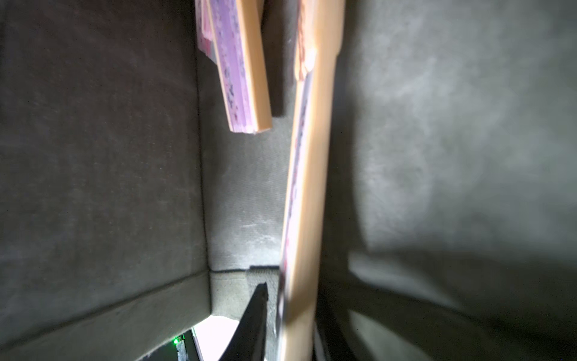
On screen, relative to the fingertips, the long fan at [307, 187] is higher.
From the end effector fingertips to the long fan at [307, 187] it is 5.4 centimeters.
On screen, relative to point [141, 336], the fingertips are higher.
